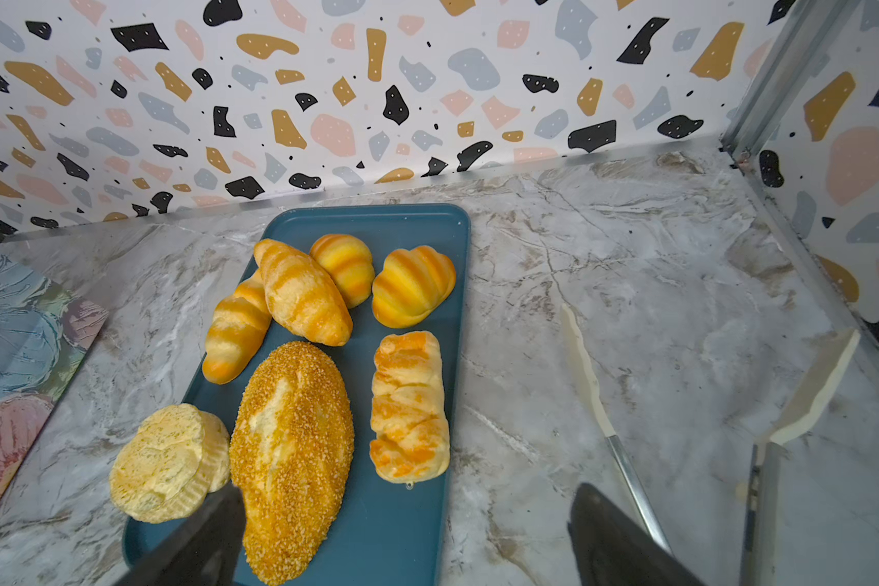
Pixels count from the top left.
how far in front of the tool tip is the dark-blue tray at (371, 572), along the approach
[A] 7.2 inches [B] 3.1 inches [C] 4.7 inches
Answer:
[B]
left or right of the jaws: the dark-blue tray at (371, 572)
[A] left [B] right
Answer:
[A]
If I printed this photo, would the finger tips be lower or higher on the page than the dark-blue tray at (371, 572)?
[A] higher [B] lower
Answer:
[A]
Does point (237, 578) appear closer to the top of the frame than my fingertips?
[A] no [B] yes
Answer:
[A]
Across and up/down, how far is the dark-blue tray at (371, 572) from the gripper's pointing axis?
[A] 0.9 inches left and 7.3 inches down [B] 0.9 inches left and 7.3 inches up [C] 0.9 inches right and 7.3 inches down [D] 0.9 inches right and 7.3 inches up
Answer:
[A]
